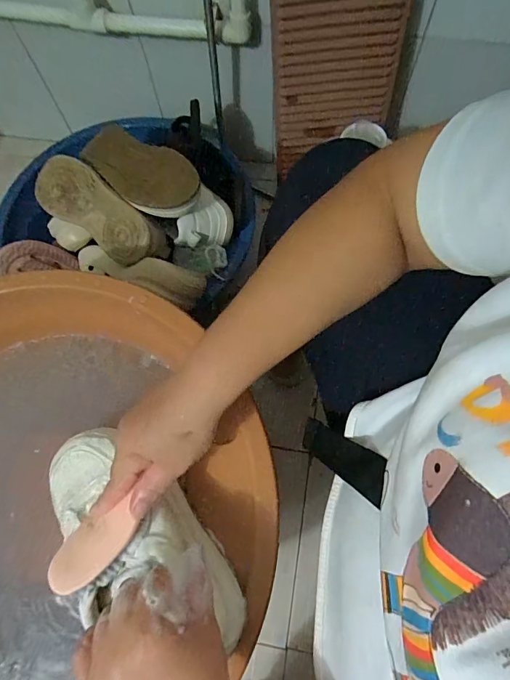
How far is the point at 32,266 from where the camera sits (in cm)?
72.2

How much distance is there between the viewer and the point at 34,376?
19.93 inches

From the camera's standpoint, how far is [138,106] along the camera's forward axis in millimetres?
940

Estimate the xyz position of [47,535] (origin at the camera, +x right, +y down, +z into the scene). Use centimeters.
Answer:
(-22.0, 20.7, 43.4)

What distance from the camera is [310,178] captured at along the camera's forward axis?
838 millimetres

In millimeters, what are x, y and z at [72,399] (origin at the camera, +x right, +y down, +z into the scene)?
(-222, 73, 498)

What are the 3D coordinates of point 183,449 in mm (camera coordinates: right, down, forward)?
(-52, 80, 300)

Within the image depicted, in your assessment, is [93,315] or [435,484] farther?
[93,315]

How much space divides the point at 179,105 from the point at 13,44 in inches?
13.67

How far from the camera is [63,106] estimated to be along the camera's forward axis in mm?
980

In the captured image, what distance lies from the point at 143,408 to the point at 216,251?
1.463 feet

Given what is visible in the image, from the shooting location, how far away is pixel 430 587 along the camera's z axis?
0.597ft

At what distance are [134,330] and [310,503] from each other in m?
0.405

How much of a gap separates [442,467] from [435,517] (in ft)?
0.076

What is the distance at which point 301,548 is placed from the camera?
2.152ft

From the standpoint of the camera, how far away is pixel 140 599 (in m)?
0.275

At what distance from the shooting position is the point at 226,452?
0.404m

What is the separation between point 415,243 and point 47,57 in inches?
36.95

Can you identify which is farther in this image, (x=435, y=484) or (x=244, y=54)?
(x=244, y=54)

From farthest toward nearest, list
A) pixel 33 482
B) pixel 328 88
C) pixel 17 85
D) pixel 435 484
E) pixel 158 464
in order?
pixel 17 85 > pixel 328 88 > pixel 33 482 > pixel 158 464 > pixel 435 484

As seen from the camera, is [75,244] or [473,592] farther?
[75,244]

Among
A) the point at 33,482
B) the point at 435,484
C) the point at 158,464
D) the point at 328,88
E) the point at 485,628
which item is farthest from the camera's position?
the point at 328,88

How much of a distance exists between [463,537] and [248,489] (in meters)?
0.235
